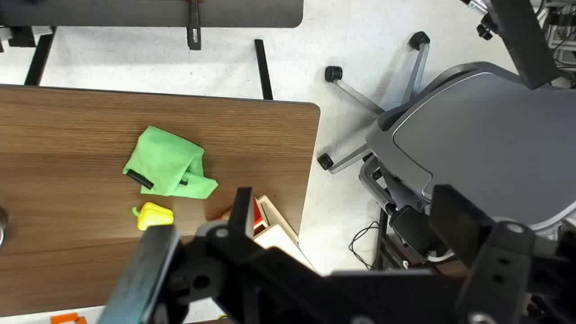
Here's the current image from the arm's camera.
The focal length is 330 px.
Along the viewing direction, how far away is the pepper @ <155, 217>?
Around 58.2 centimeters.
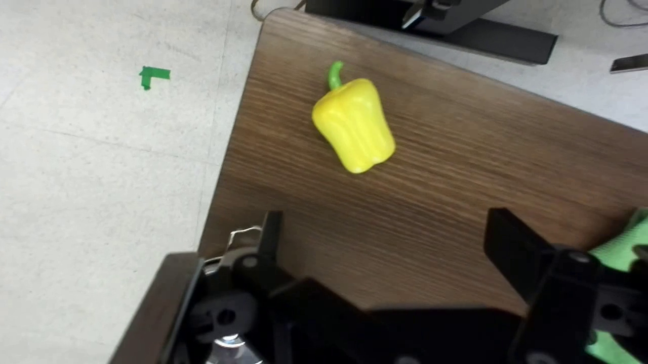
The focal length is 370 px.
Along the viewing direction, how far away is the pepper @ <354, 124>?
Around 22.8 centimeters.
